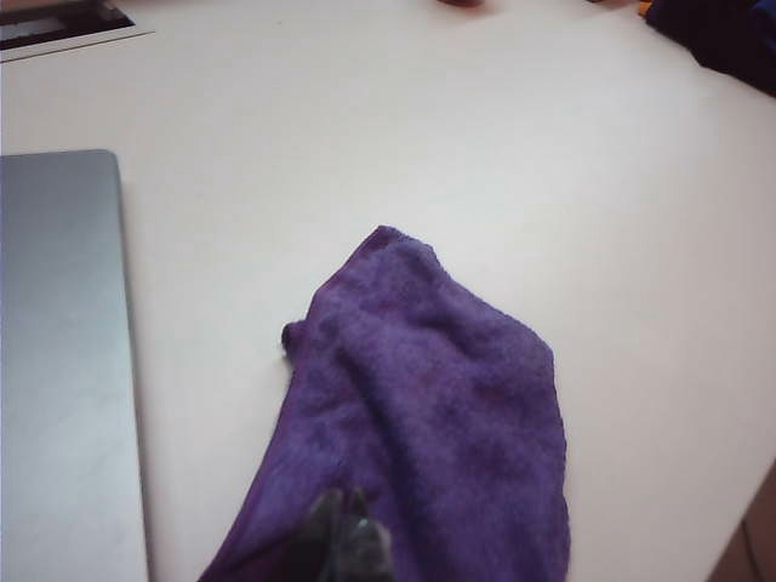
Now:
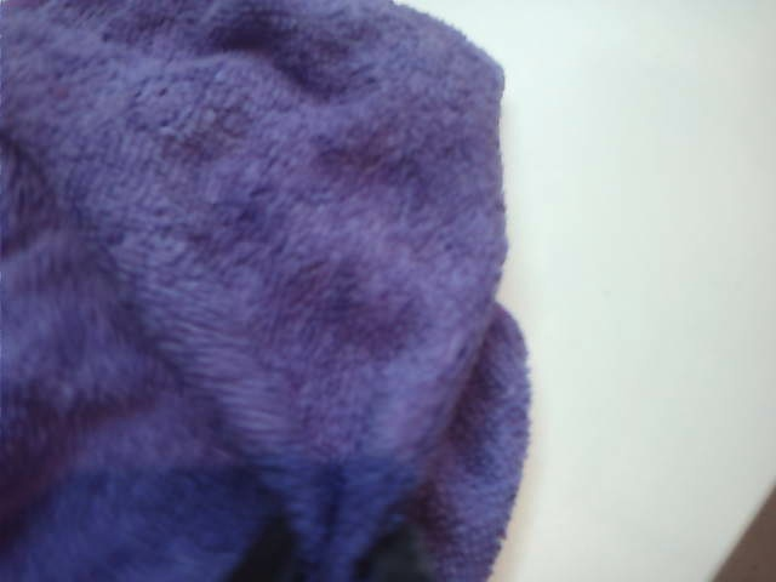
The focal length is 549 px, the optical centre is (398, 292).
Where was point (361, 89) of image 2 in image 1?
[494, 358]
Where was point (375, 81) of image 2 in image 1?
[502, 356]
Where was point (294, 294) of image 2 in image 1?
[476, 455]
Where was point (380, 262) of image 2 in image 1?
[511, 445]
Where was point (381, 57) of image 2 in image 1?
[504, 345]
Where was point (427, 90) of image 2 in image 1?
[527, 365]
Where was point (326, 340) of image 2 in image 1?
[493, 479]
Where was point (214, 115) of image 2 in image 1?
[431, 365]
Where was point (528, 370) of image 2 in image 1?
[574, 506]
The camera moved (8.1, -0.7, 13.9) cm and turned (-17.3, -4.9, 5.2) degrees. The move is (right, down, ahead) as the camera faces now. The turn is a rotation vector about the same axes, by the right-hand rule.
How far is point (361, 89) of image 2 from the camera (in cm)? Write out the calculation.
Same point in image 1: (494, 358)
Lens distortion: small
With the camera's turn undone = (494, 358) rotated by (17.3, 4.9, -5.2) degrees = (543, 179)
Shift in x = 543 - 361 = 182 px
Pixels from centre = 543 - 398 = 145 px
Depth = (focal length * move right - pixels from centre * move ahead) / shift = (549 * 8.1 - 145 * 13.9) / 182 = (4446.9 - 2015.5) / 182 = 2431.4 / 182 = 13.4 cm
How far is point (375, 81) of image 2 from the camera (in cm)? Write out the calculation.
Same point in image 1: (502, 356)
Lens distortion: small
With the camera's turn undone = (502, 356) rotated by (17.3, 4.9, -5.2) degrees = (551, 176)
Shift in x = 551 - 375 = 176 px
Pixels from centre = 551 - 398 = 153 px
Depth = (focal length * move right - pixels from centre * move ahead) / shift = (549 * 8.1 - 153 * 13.9) / 176 = (4446.9 - 2126.7) / 176 = 2320.2 / 176 = 13.2 cm
